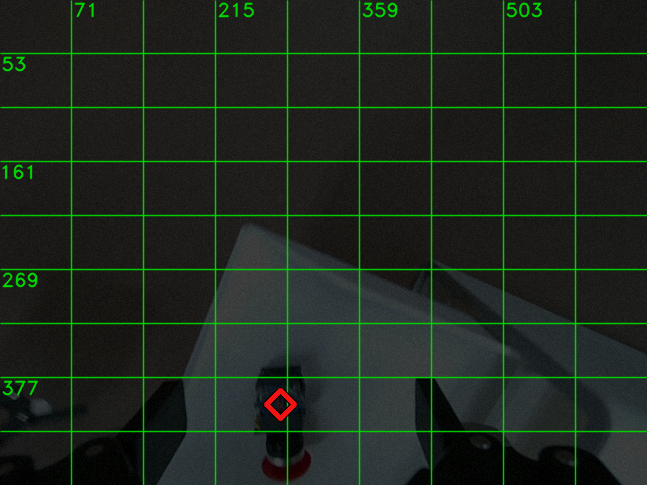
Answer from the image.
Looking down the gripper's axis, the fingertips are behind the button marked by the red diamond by 11.5 cm.
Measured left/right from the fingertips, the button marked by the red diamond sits 2.1 cm to the left.
